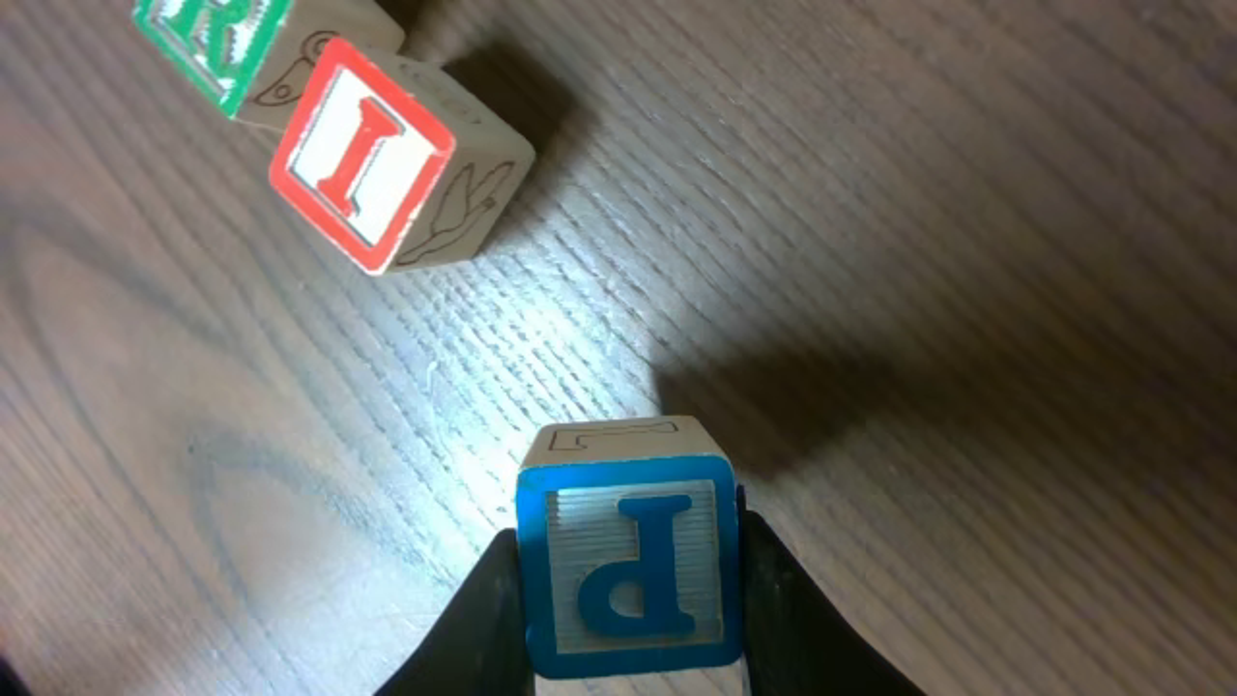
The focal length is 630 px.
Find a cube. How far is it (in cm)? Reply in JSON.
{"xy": [625, 490], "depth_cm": 8.4}
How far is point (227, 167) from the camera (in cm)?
15.6
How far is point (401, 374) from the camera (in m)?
0.15
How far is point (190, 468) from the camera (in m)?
0.18
